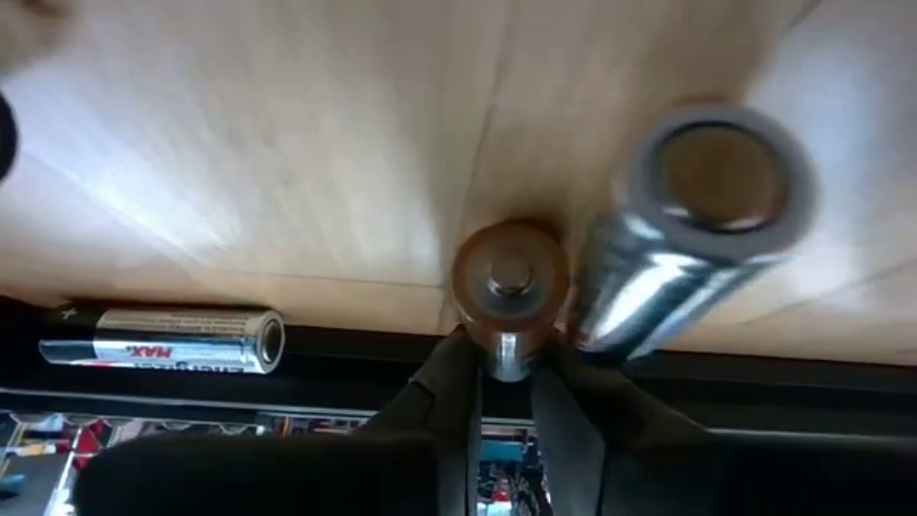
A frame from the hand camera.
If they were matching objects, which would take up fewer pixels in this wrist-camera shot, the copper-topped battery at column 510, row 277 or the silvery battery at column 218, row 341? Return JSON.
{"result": "the silvery battery"}

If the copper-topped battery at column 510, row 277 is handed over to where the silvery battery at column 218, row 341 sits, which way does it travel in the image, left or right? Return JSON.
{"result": "left"}

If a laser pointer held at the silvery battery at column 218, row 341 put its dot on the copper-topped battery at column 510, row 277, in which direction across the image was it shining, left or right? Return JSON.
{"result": "right"}

